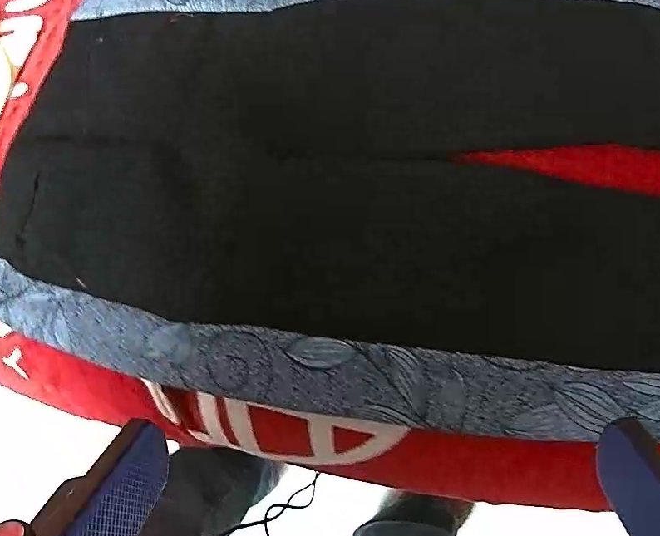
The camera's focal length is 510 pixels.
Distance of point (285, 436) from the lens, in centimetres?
38.6 cm

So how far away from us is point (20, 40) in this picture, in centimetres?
50.1 cm

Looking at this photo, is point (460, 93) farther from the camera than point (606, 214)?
yes

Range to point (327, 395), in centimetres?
34.1 cm

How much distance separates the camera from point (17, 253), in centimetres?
40.6 cm

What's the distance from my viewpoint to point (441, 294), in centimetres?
32.6 cm

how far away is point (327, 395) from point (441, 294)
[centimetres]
10.3 cm

